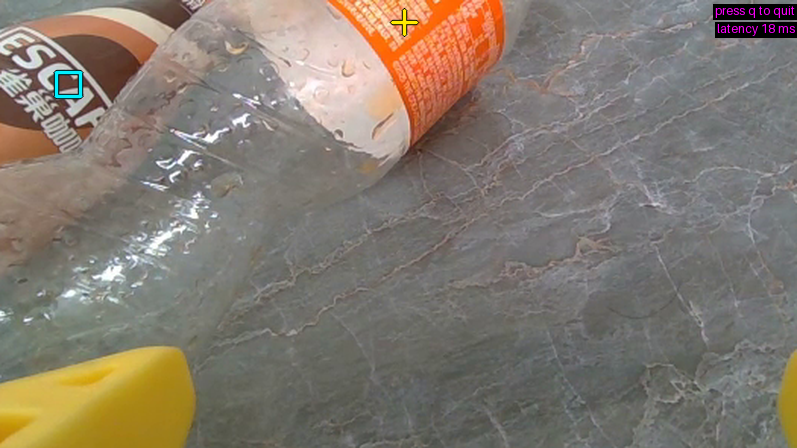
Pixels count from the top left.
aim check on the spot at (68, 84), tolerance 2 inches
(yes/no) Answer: No
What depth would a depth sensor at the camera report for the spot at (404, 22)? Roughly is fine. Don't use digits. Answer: Six inches
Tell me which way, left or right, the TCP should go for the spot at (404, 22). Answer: Left
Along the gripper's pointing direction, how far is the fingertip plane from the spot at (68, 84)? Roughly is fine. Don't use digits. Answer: Four inches
